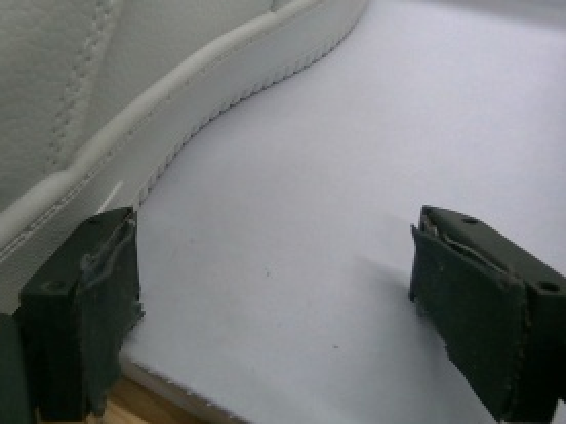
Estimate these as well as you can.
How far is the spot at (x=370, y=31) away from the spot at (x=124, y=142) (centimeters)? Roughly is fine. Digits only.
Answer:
13
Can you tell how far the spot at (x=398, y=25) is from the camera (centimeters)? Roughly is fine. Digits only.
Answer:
19
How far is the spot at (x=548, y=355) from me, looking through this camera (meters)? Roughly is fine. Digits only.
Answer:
0.07
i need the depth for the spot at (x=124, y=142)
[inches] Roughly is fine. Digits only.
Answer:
4
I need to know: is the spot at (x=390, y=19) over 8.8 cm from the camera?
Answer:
Yes.
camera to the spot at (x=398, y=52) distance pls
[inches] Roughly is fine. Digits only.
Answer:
7
